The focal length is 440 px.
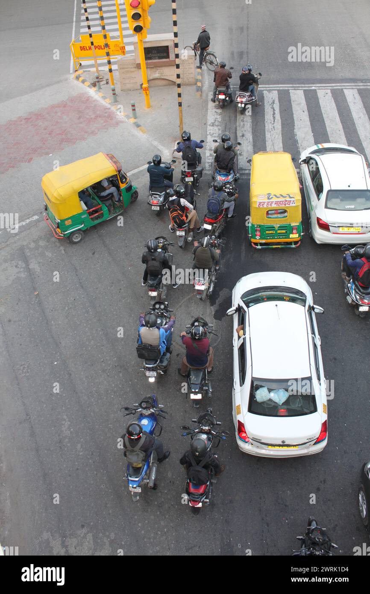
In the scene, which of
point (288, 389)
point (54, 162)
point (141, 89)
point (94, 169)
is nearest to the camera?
point (288, 389)

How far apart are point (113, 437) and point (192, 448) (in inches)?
92.5

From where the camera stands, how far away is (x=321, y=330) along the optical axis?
9945 mm

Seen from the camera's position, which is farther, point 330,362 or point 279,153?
point 279,153

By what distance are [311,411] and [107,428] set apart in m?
3.94

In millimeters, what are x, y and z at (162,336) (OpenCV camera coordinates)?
(-438, 795, 8852)

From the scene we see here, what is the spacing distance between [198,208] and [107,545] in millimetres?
8913

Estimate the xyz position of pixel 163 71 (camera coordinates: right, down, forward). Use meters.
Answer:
(-0.84, -8.99, 17.70)

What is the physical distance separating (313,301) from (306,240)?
2.10 metres

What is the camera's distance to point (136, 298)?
10969 mm

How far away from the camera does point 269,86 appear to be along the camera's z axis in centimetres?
1759

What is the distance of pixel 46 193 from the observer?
11461 mm

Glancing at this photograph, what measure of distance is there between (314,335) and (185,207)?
4.70 meters

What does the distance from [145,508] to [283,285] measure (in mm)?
5064

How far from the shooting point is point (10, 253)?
40.6ft

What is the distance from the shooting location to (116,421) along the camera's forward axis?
8891mm

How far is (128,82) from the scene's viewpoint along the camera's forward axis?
18.0 m

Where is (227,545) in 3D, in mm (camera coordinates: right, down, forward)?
(707, 4098, 7324)

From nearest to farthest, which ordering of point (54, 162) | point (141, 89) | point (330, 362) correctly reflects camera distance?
1. point (330, 362)
2. point (54, 162)
3. point (141, 89)

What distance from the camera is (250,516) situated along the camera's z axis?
7.59 meters

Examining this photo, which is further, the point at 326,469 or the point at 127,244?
the point at 127,244

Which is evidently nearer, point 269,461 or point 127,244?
point 269,461

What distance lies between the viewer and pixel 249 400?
25.3 ft
